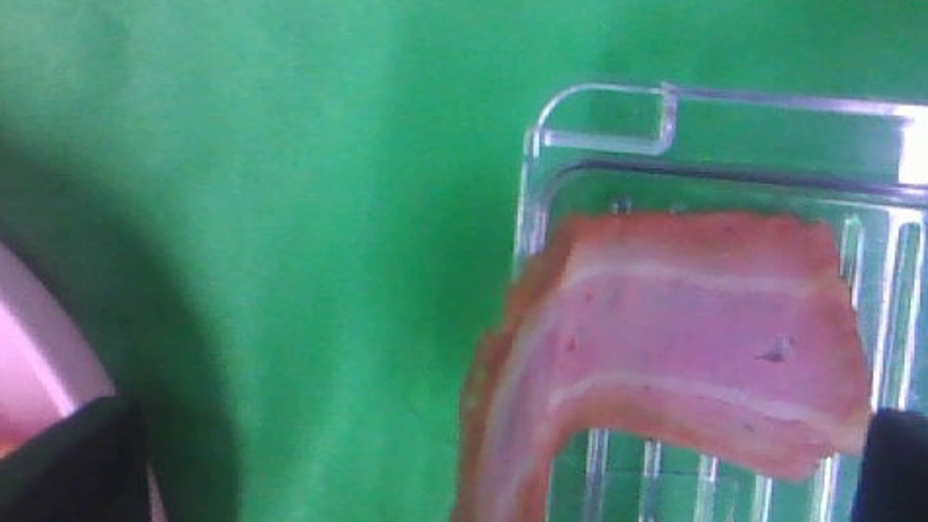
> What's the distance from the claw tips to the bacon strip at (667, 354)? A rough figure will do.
0.08 m
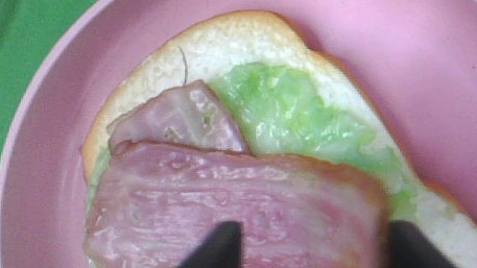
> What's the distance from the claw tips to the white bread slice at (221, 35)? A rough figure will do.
0.09 m
